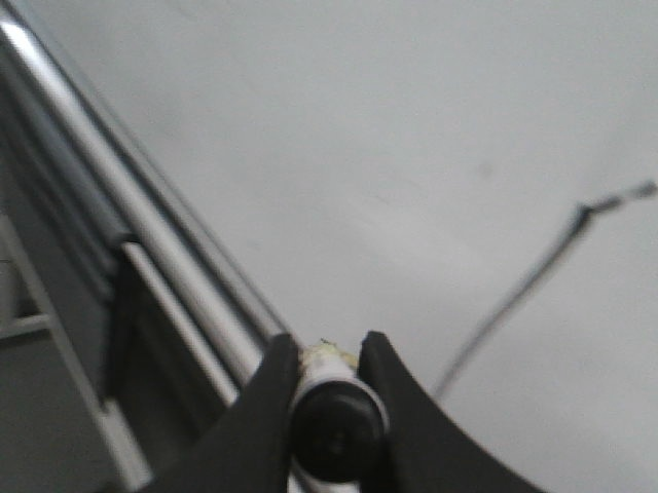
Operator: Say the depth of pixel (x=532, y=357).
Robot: The camera is 7.8 inches from pixel (x=532, y=357).
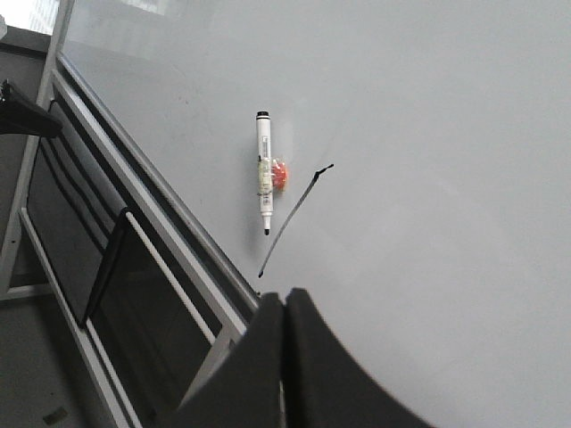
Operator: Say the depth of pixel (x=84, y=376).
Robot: The camera is 47.4 inches from pixel (x=84, y=376).
